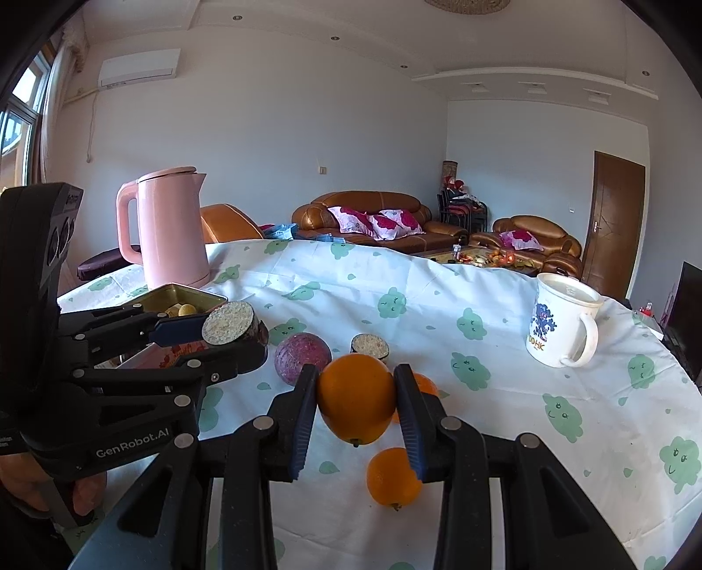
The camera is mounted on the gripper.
the point at (x=352, y=404) ↔ the pink kettle @ (x=172, y=228) distance = 0.45 meters.
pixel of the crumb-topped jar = Not visible.
the point at (x=324, y=77)–the white printed mug @ (x=562, y=325) distance = 3.40 meters.
3D dist the point at (x=410, y=87) to the point at (x=547, y=399) = 4.49 meters.
